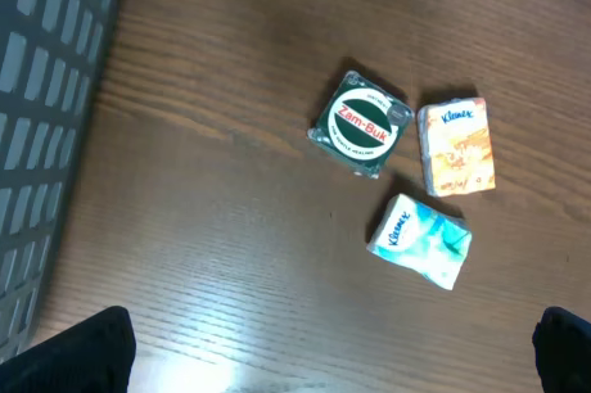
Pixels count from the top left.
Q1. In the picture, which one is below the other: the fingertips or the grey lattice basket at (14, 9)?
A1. the fingertips

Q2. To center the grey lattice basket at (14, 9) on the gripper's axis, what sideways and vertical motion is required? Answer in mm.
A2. 134 millimeters left, then 62 millimeters up

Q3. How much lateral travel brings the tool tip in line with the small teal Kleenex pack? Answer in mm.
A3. 70 millimeters right

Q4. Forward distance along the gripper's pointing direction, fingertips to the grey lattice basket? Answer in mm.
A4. 120 millimeters

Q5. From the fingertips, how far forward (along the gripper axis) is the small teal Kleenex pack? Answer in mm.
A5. 200 millimeters

